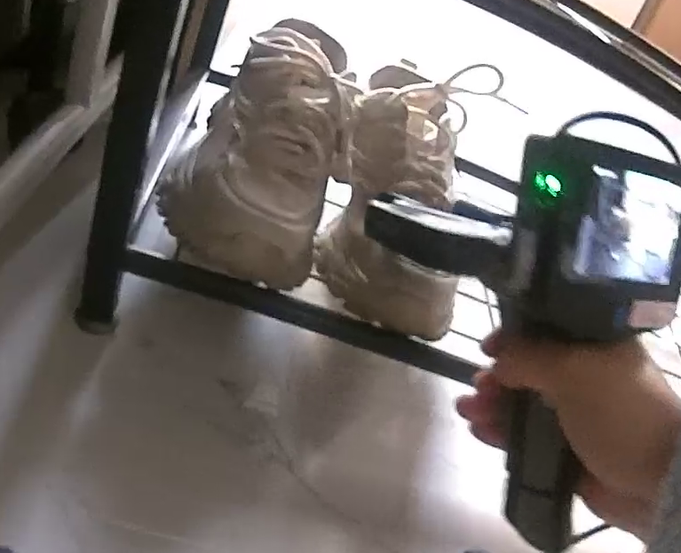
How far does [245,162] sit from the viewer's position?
370mm

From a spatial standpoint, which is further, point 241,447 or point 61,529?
point 241,447

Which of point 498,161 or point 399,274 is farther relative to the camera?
point 498,161

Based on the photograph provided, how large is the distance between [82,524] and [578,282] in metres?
0.243

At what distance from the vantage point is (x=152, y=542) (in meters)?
0.283

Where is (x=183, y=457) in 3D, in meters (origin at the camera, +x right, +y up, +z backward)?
(-0.081, -0.093, -0.325)

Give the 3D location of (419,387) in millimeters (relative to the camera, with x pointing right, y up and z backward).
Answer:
(53, -72, -433)

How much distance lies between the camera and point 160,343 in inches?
14.92

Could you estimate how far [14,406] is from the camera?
309 millimetres

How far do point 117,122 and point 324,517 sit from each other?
22.6 cm

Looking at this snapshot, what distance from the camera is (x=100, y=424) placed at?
1.055ft

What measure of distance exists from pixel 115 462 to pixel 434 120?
29.4cm

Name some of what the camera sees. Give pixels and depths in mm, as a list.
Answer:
- black metal shoe rack [132, 89]: 293 mm

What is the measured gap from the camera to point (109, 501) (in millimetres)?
290

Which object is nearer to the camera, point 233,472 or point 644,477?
point 644,477

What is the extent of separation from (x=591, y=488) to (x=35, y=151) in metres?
0.354

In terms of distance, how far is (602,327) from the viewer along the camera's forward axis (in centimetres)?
25.2

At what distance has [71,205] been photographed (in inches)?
17.87
